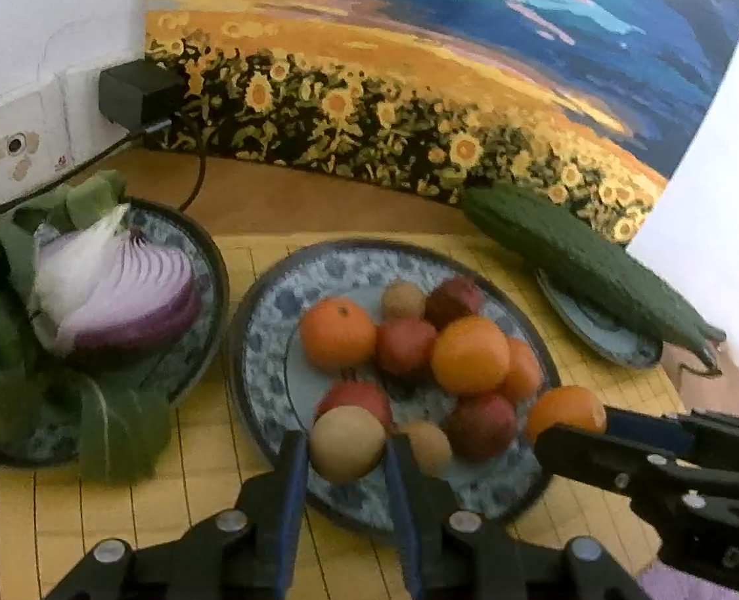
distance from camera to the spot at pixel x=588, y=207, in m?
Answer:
Maybe 0.349 m.
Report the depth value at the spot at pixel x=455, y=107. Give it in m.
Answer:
It's 0.293 m away.
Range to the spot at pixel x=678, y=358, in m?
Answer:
It's about 0.316 m away.
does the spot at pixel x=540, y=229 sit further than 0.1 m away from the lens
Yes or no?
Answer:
Yes.
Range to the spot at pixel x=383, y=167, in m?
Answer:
Around 0.333 m.
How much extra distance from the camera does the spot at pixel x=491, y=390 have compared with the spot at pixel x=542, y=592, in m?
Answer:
by 0.115 m
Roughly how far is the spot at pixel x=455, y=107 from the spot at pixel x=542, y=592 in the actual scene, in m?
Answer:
0.318 m or so.
